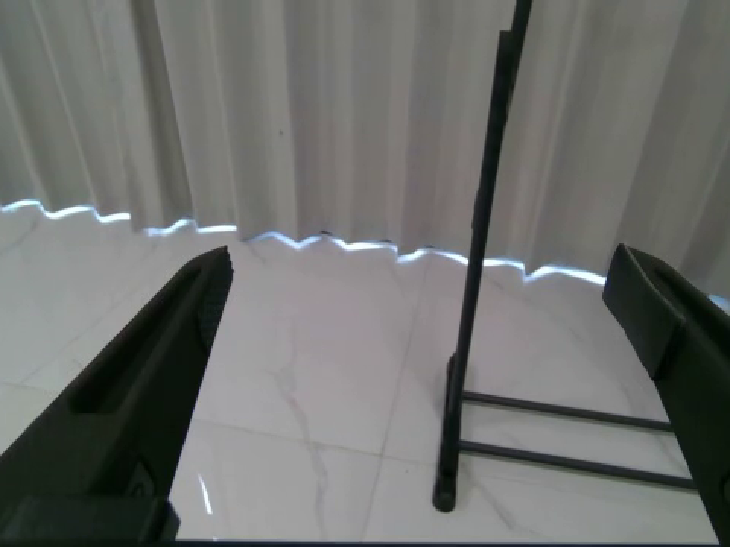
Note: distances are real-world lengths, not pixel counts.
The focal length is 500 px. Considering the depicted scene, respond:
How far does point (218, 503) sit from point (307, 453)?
0.586ft

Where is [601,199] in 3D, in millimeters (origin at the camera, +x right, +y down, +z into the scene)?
(648, -202, 1330)

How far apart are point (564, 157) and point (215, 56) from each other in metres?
0.959

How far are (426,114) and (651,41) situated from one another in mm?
550

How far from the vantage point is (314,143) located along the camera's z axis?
56.55 inches

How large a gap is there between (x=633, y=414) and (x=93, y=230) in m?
1.574

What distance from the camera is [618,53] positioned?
1142mm

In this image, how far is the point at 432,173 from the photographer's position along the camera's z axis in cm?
142.7

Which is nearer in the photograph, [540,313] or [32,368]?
[32,368]

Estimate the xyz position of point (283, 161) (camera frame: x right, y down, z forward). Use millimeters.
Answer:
(-236, -326, 1450)

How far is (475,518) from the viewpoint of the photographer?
2.744 ft

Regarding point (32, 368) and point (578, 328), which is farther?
point (578, 328)

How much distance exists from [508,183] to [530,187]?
60 mm

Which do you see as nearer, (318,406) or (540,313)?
(318,406)

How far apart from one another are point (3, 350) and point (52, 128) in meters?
0.739

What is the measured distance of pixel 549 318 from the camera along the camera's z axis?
1.320m

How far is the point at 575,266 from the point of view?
1.459 meters

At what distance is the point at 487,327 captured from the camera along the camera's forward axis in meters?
1.284

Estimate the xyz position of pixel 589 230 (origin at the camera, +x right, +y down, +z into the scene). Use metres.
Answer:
(0.641, -0.124, 1.389)

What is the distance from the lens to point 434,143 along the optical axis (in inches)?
54.29

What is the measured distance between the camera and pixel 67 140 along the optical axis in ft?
5.004

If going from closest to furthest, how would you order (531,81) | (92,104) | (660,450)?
(660,450), (531,81), (92,104)

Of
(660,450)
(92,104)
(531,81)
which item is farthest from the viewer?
(92,104)
